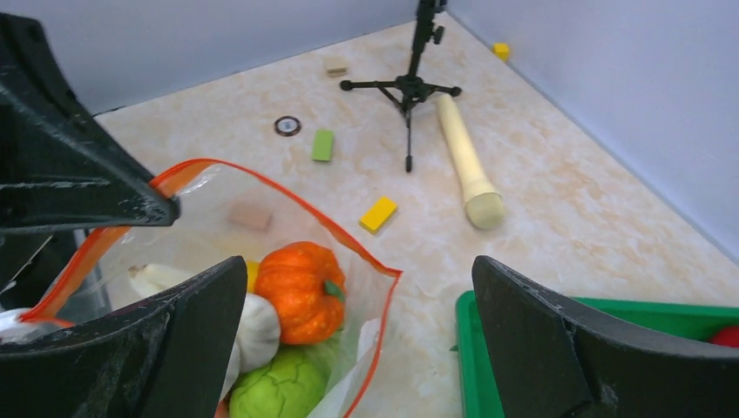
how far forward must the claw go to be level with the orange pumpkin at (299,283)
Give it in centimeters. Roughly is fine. The approach depth from the fingertips to the orange pumpkin at (299,283) is about 6 centimeters.
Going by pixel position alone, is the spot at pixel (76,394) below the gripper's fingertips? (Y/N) Y.
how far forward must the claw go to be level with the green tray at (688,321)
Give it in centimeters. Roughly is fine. The approach depth from the fingertips to the green tray at (688,321) is about 9 centimeters.
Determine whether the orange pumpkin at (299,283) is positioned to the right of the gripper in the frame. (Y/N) N
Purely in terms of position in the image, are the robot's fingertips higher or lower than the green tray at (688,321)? In the image, the robot's fingertips appear higher than the green tray at (688,321).
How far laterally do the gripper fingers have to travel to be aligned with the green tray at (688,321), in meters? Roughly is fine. The lateral shift required before the jaws line up with the green tray at (688,321) is 0.35 meters right.
